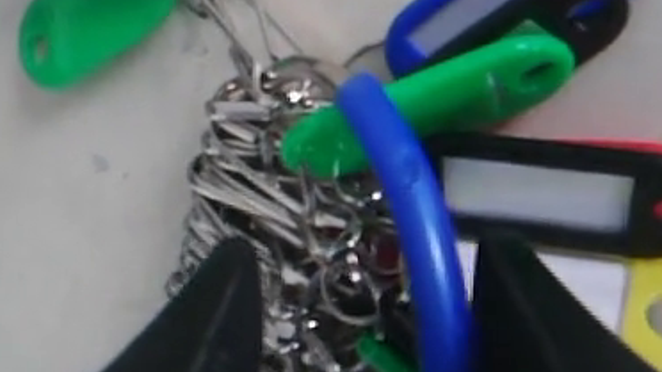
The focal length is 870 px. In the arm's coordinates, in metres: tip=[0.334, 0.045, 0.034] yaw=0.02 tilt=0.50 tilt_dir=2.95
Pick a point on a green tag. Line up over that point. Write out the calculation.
Green tag: pixel (109, 2)
Spot straight below the gripper: (444, 218)
Error right in the image ≈ -0.079 m
Error up in the image ≈ 0.027 m
Image right, in the arm's axes = (cos(yaw), sin(yaw)) = (cos(0.02), sin(0.02)) = (1.000, 0.020)
Image up, in the arm's axes = (-sin(yaw), cos(yaw)) = (-0.020, 1.000)
Move = error right · image right + error up · image up = -0.079 · (1.000, 0.020) + 0.027 · (-0.020, 1.000) = (-0.080, 0.025) m
Goal = tip + move = (0.334, 0.045) + (-0.080, 0.025) = (0.254, 0.070) m
Length of the move = √((-0.080)² + 0.025²) = 0.084 m
Lined up already (within 0.02 m)? 0.084 ≥ 0.02, so no
